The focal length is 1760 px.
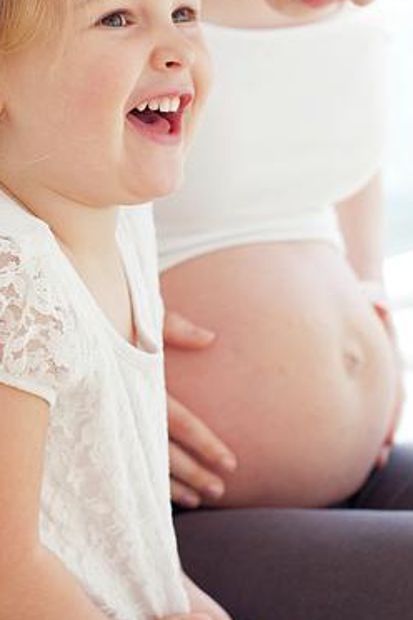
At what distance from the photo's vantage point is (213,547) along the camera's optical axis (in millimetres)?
1246

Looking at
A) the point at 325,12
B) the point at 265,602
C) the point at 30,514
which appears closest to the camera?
the point at 30,514

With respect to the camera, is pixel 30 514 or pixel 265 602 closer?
pixel 30 514

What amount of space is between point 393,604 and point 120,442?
0.76 ft

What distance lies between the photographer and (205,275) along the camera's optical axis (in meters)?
1.34

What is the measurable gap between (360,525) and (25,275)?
0.36 meters

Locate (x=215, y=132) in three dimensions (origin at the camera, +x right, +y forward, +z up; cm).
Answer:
(1, 136, 14)

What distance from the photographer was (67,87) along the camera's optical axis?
3.36 feet

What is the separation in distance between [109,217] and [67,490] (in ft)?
0.57

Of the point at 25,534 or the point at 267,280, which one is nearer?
the point at 25,534

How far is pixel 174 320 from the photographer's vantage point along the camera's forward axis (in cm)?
130

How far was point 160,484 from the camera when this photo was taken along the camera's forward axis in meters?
1.12

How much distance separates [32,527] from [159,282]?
354 mm

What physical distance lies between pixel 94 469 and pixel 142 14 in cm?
28

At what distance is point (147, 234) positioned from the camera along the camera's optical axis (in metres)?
1.22

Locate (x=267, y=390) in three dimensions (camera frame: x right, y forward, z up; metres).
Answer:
(0.05, 1.32, -0.06)

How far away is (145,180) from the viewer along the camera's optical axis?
3.46 feet

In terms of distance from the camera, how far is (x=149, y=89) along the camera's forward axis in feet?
3.43

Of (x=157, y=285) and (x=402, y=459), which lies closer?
(x=157, y=285)

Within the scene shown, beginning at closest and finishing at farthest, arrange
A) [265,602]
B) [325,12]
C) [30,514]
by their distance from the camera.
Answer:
[30,514], [265,602], [325,12]

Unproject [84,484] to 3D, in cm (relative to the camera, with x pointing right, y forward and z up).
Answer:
(-7, 107, -10)

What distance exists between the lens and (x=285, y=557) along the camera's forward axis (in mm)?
1219

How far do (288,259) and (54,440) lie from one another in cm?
39
